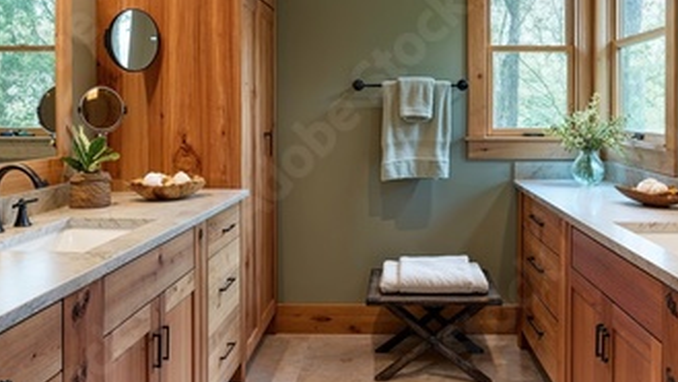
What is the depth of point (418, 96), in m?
3.053
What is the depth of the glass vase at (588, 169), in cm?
280.7
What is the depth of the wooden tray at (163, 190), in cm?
217.8
